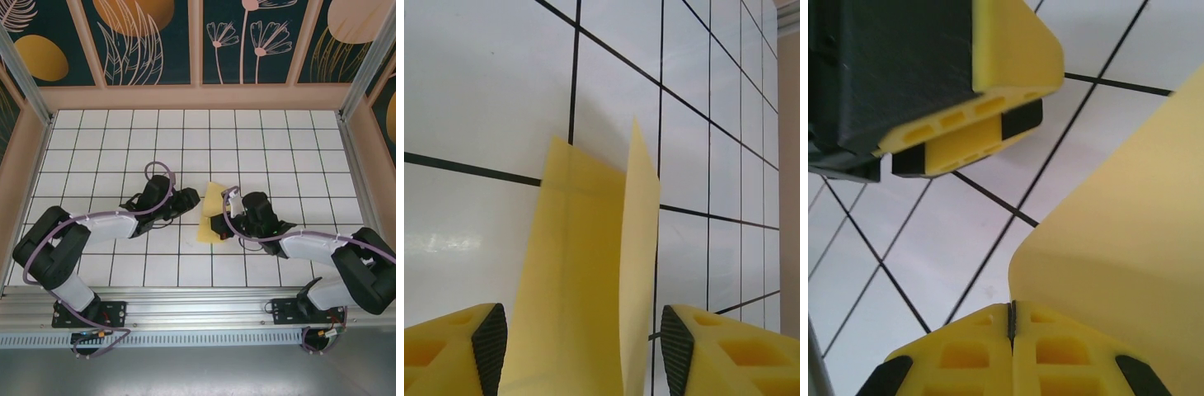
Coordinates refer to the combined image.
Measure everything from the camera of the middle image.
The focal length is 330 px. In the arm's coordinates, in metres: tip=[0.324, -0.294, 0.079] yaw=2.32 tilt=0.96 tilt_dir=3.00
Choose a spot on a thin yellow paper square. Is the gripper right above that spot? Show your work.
Thin yellow paper square: pixel (580, 247)
Going straight down, the gripper lands at: (463, 288)
Gap right in the picture ≈ 0.074 m
Gap up in the picture ≈ 0.015 m
Picture right, in the arm's axes = (cos(yaw), sin(yaw)) = (cos(2.32), sin(2.32)) = (-0.681, 0.732)
Picture up, in the arm's axes = (-sin(yaw), cos(yaw)) = (-0.732, -0.681)
Move = gap right × picture right + gap up × picture up = 0.074 × (-0.681, 0.732) + 0.015 × (-0.732, -0.681) = (-0.061, 0.044) m
New position = tip + move = (0.324, -0.294) + (-0.061, 0.044) = (0.263, -0.250) m
Distance to move = √((-0.061)² + 0.044²) = 0.075 m
Lined up (within 0.02 m)? 0.075 ≥ 0.02, so no
